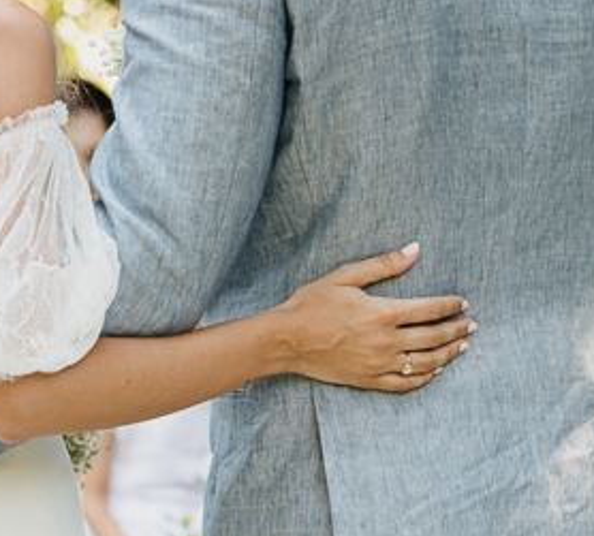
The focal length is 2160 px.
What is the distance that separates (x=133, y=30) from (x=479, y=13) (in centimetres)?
38

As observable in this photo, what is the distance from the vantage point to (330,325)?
2.40 metres

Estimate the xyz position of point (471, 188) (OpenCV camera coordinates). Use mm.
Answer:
(195, -88, 2441)

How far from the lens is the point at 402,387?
2.44 m

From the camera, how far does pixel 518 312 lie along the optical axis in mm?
2496

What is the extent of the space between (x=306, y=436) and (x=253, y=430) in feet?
0.25

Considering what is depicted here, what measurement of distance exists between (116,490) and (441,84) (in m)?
3.23

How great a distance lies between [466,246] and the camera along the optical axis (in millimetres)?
2460

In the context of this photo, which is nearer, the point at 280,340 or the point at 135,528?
the point at 280,340

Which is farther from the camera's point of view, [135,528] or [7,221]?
[135,528]

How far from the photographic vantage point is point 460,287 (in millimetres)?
2471

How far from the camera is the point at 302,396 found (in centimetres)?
250

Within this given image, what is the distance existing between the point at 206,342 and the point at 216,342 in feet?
0.04

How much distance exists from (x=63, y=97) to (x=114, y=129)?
0.51 meters

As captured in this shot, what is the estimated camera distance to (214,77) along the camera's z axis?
2.29 m

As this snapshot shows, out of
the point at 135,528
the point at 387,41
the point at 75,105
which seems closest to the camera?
the point at 387,41

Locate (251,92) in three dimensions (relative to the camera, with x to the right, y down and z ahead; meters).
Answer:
(-0.05, -0.19, 2.30)

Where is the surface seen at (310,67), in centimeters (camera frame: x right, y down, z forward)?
(1, -22, 235)

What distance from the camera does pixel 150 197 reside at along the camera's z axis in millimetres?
2338

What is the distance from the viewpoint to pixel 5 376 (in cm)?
240

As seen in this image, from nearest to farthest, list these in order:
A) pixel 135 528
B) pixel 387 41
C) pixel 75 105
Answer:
1. pixel 387 41
2. pixel 75 105
3. pixel 135 528

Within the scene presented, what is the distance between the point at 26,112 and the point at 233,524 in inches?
21.4

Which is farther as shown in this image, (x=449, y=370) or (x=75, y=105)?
(x=75, y=105)
